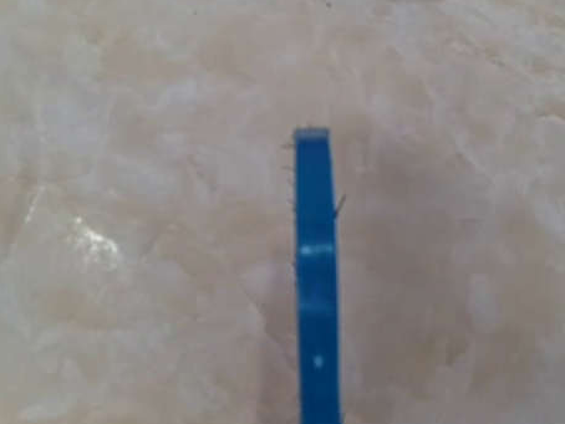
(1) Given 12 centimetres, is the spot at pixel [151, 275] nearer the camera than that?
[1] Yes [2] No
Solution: 2
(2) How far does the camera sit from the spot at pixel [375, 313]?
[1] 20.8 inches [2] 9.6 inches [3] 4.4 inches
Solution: 2
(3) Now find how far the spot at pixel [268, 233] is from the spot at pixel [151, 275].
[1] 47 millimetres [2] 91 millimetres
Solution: 1
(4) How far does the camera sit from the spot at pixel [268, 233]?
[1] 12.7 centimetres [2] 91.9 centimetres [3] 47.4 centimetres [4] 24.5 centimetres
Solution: 4
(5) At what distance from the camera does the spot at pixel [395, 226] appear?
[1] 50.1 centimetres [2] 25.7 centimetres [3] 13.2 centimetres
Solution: 2
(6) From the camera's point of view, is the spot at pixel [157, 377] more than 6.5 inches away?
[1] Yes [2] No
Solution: 1
